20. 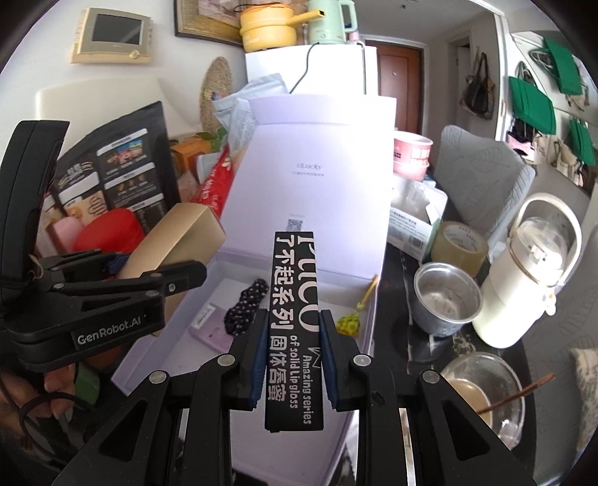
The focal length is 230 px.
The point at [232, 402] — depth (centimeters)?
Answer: Somewhere near 6.4 cm.
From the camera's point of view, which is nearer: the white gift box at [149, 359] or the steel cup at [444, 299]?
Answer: The white gift box is closer to the camera.
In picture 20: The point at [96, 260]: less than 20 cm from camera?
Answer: Yes.
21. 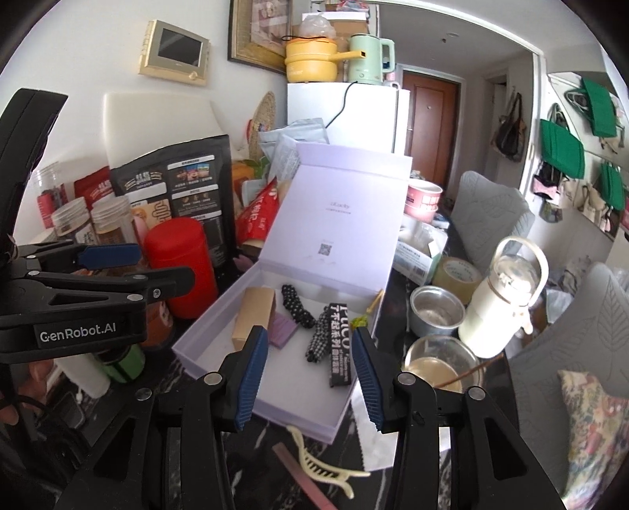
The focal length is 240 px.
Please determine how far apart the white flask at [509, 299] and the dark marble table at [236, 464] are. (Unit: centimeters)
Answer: Roughly 39.8 cm in a straight line.
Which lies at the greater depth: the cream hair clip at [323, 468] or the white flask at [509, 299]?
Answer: The white flask, by depth.
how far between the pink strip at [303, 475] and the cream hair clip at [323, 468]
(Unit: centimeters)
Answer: roughly 2.3 cm
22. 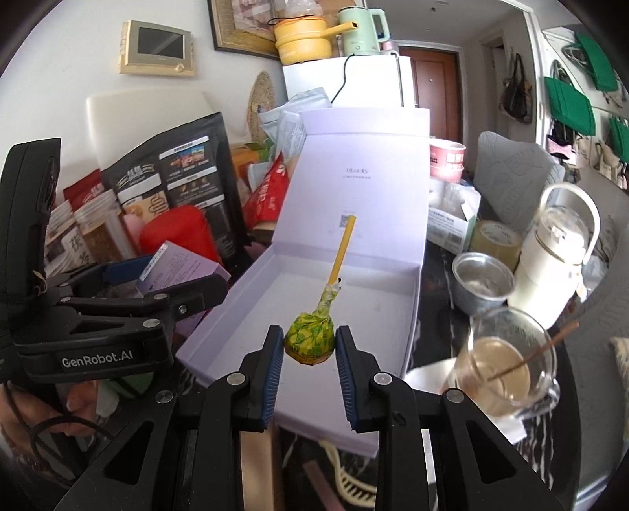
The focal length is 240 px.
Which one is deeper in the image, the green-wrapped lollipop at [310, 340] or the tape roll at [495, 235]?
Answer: I think the tape roll.
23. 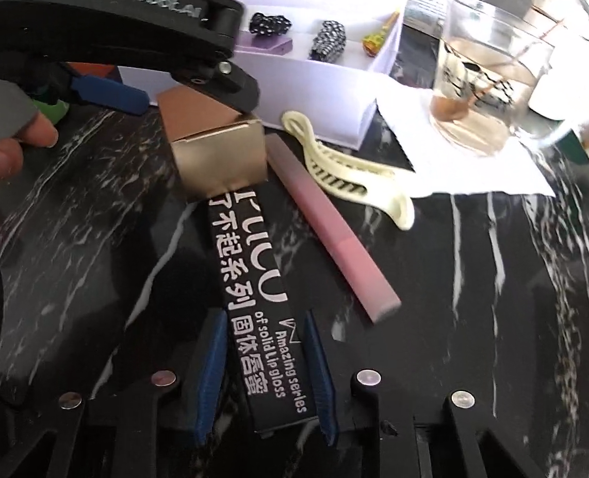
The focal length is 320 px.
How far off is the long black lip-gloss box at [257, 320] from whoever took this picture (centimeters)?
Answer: Estimated at 13.0 cm.
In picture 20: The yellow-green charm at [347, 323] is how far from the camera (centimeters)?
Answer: 23.8 cm or so.
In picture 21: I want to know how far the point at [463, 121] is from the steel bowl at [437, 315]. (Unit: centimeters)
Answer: It comes to 359.9 cm.
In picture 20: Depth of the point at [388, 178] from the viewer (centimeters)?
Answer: 26.6 cm or so.
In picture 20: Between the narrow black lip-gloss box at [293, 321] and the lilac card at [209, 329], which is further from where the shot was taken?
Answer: The lilac card sits farther back.
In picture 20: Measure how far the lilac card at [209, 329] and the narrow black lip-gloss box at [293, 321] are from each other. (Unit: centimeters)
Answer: The distance is about 18.3 cm.
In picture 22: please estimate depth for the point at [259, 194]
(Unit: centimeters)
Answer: Maybe 41.9 cm.
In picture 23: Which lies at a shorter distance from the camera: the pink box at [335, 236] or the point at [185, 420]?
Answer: The point at [185, 420] is in front.
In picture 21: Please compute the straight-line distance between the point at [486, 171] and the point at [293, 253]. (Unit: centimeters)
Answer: roughly 290.6 cm
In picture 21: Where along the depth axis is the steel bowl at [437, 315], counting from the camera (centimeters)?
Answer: 38.3 cm.
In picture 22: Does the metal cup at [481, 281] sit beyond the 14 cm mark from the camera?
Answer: Yes.
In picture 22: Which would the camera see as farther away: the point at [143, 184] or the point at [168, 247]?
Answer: The point at [143, 184].
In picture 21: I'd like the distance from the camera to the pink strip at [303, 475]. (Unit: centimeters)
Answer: That's 17.4 cm.
